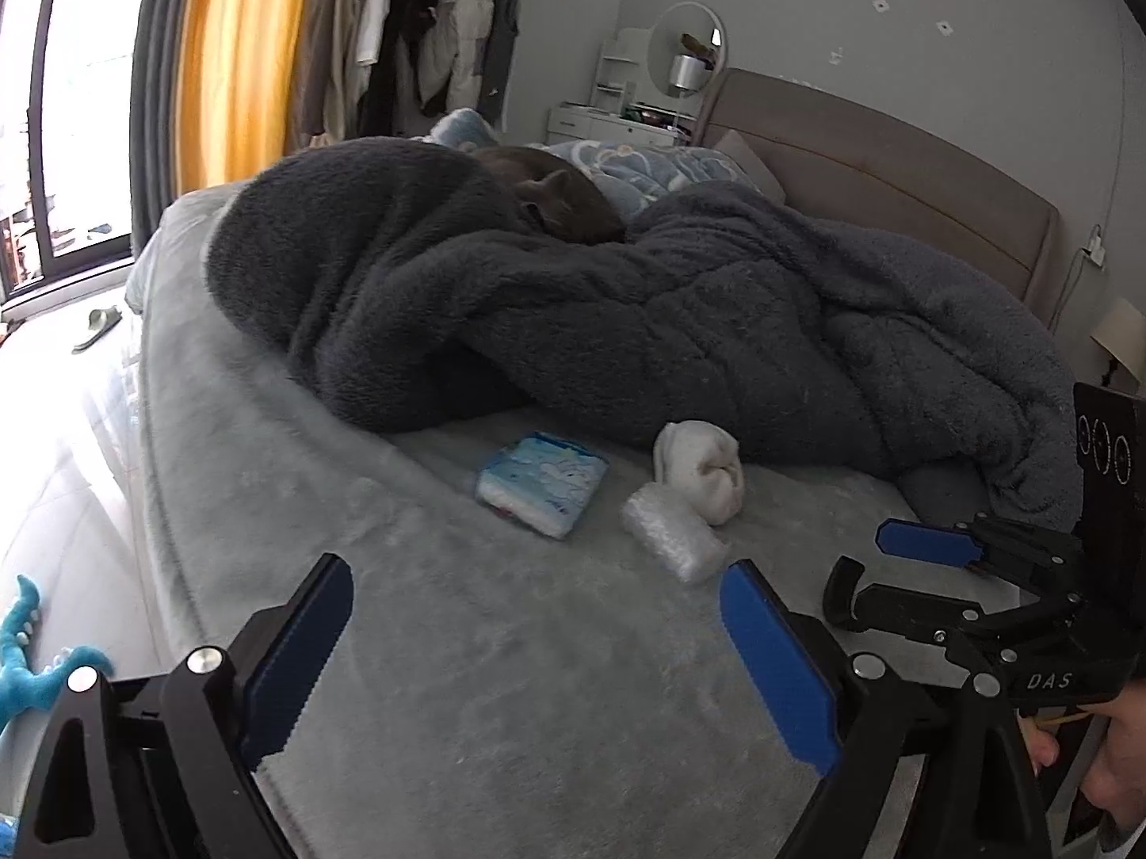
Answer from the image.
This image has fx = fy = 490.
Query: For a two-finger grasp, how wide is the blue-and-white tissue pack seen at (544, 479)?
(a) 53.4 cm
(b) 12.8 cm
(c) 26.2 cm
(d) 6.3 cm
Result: d
